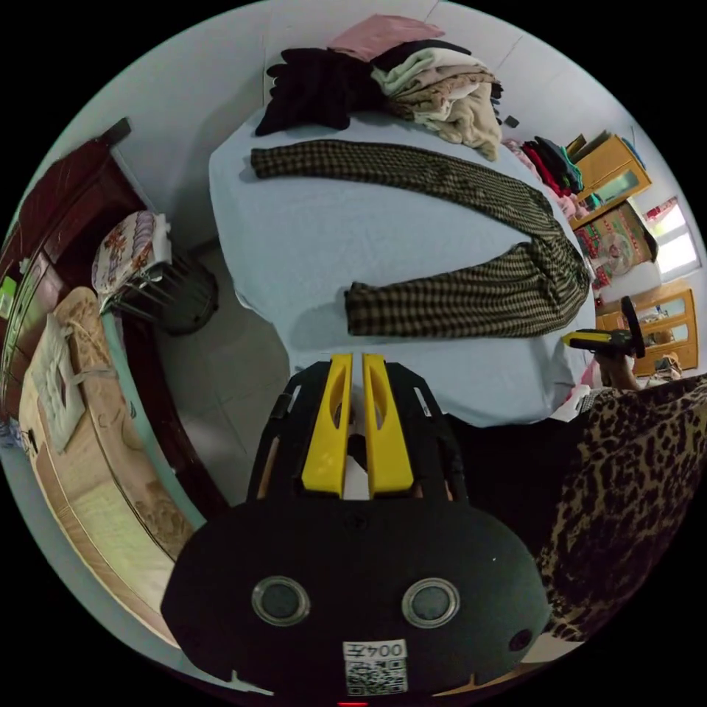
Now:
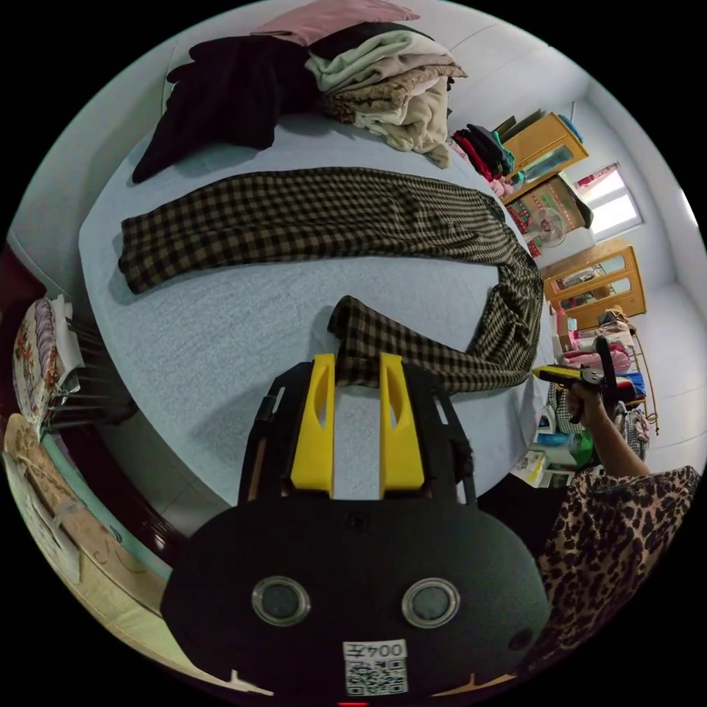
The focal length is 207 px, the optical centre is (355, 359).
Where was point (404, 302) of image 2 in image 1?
[422, 216]
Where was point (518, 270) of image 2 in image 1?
[559, 253]
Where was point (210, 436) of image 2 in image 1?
[273, 241]
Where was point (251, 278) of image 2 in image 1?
[323, 183]
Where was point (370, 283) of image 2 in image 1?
[397, 200]
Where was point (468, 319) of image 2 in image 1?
[483, 249]
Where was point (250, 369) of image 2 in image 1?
[310, 217]
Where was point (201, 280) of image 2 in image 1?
[295, 180]
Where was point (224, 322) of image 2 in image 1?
[303, 197]
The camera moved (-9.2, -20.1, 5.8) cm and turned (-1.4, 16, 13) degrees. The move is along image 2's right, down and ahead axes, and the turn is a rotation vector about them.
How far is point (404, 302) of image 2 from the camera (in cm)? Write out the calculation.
Same point in image 1: (422, 216)
Lens distortion: too large to triangulate
Depth ≈ 25.9 cm
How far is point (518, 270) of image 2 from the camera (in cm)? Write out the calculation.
Same point in image 1: (559, 253)
Lens distortion: too large to triangulate
Depth ≈ 51.4 cm
